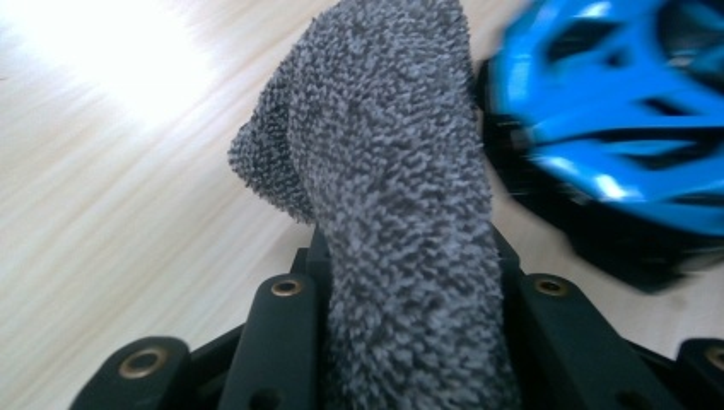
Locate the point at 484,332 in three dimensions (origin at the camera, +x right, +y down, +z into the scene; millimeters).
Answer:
(20, 21, 60)

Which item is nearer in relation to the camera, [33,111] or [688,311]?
[688,311]

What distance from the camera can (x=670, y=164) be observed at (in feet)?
0.223

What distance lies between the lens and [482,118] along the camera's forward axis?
0.075 meters

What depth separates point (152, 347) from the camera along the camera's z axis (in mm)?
61

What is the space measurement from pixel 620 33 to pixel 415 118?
0.050 m

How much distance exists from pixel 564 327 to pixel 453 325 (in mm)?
19

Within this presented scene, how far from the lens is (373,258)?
6.4 centimetres

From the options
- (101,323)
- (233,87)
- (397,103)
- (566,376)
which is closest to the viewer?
(566,376)

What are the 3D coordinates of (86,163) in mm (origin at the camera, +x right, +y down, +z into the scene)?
(-125, -19, 167)

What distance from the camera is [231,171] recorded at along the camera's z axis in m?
0.166

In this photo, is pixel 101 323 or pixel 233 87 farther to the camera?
pixel 233 87

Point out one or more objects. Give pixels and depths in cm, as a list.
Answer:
- grey terry cloth (393, 197): 6.6 cm

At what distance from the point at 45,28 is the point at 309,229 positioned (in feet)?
0.653

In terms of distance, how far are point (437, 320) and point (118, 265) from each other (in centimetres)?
13.9

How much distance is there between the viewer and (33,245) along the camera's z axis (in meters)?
0.149

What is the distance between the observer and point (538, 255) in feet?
0.489

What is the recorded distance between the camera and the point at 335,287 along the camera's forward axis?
72 mm
